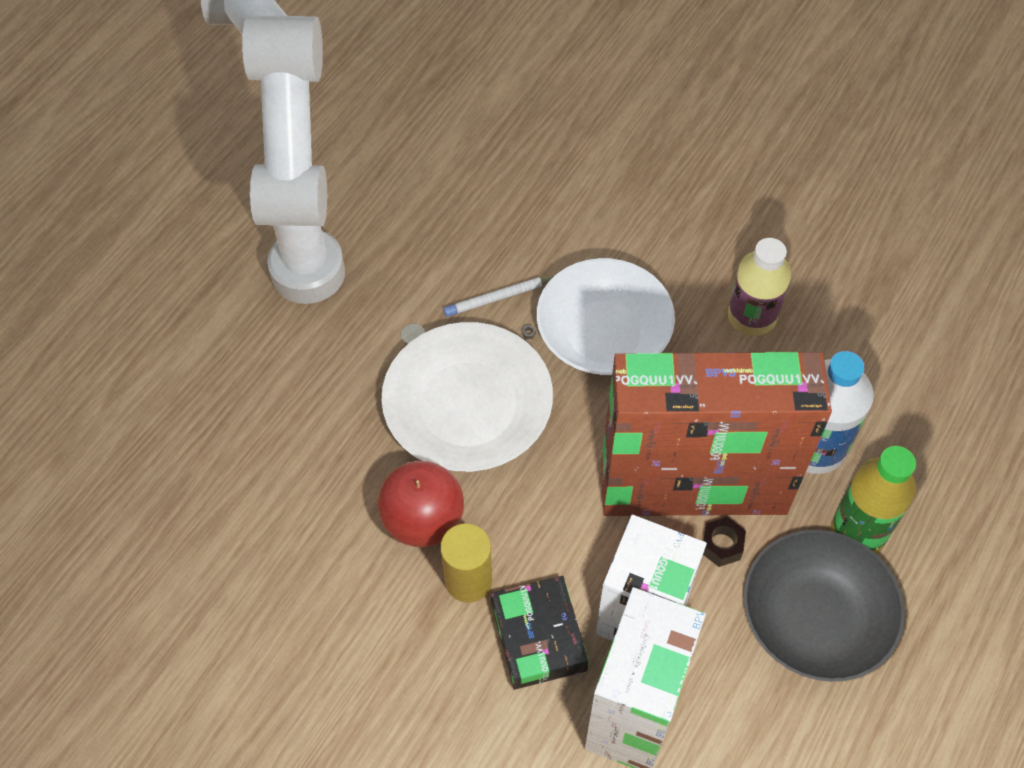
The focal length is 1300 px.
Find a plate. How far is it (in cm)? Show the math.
Pixel: (467, 396)
Endpoints: (382, 396), (552, 396)
Size in the image = 552 - 382 = 170 px
Physical size ≈ 17.0 cm
Distance = focal length × physical size / size in the image = 1300 × 17.0 / 170 = 130.0 cm
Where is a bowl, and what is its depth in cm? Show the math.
Pixel: (604, 314)
Endpoints: (544, 340), (663, 287)
Size in the image = √((663 - 544)² + (340 - 287)²) = 130 px
Physical size ≈ 13.8 cm
Distance = focal length × physical size / size in the image = 1300 × 13.8 / 130 = 138.0 cm
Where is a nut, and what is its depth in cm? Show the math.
Pixel: (729, 531)
Endpoints: (724, 517), (724, 564)
Size in the image = 564 - 517 = 47 px
Physical size ≈ 4.6 cm
Distance = focal length × physical size / size in the image = 1300 × 4.6 / 47 = 127.2 cm
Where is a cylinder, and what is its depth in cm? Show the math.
Pixel: (467, 562)
Endpoints: (443, 564), (491, 562)
Size in the image = √((491 - 443)² + (564 - 562)²) = 48 px
Physical size ≈ 4.4 cm
Distance = focal length × physical size / size in the image = 1300 × 4.4 / 48 = 119.2 cm
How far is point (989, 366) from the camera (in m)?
1.348
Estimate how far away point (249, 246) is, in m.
1.427
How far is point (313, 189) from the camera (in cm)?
125.8
